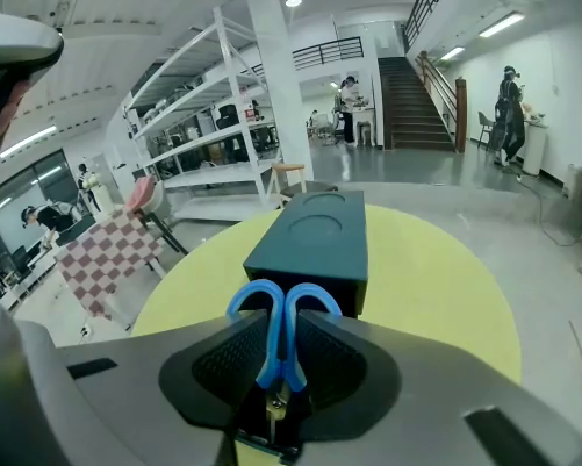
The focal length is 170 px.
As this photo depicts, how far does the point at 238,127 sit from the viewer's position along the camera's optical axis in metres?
1.15

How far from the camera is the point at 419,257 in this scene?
0.25m

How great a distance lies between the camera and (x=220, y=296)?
0.27 meters

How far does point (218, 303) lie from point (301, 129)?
1.67 m

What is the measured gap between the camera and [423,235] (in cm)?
29.1

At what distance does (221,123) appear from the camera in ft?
6.74

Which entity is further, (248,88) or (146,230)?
(248,88)

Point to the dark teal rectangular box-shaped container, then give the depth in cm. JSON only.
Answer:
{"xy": [313, 249], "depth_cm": 21.5}

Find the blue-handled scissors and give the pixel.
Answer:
(284, 323)

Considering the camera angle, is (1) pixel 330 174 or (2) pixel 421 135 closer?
(1) pixel 330 174

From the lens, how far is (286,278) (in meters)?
0.20

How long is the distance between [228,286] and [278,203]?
1551 millimetres

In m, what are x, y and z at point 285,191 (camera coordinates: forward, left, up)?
(1.413, 0.048, 0.346)

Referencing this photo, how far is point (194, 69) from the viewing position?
124.2cm

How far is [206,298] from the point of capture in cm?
26.8

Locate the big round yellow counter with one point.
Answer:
(446, 284)

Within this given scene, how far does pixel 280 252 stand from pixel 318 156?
3.04 meters

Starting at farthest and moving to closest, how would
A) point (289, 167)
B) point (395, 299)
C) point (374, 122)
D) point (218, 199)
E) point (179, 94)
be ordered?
point (374, 122) > point (218, 199) > point (179, 94) > point (289, 167) > point (395, 299)

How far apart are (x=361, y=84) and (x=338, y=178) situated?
294.3cm

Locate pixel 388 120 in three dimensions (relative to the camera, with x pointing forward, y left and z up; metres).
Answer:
(2.395, -1.669, 1.882)
